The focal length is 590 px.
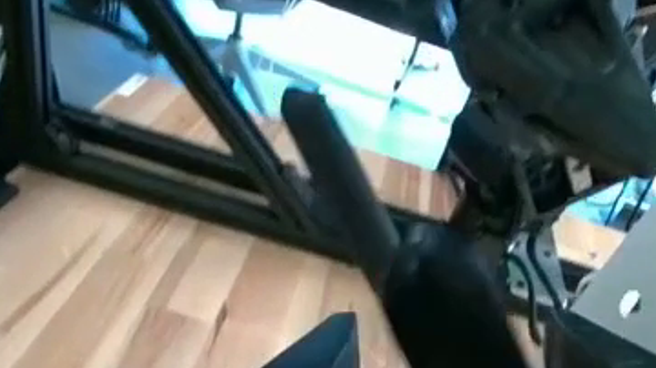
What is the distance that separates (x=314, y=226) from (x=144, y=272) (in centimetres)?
12.4

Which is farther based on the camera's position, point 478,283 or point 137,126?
point 137,126

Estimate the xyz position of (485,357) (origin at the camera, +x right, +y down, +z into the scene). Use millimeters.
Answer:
(26, 29, 93)

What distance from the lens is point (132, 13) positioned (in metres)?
0.408

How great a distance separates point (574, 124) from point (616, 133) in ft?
0.045

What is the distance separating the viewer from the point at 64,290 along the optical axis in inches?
15.30

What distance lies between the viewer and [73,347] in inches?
14.05

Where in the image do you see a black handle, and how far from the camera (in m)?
[434,316], 0.091 m

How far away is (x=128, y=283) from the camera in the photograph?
40.3 cm

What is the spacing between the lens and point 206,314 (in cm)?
39.6

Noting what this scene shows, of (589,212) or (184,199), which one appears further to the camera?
(589,212)

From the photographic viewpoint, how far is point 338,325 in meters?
0.097

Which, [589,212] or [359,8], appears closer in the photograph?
[589,212]

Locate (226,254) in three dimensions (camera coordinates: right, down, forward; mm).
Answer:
(-73, 53, 445)

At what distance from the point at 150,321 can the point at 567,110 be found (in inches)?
11.76

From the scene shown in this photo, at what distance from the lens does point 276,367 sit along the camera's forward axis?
0.261 ft

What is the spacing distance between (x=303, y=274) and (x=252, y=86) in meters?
1.767

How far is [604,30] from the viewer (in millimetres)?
177
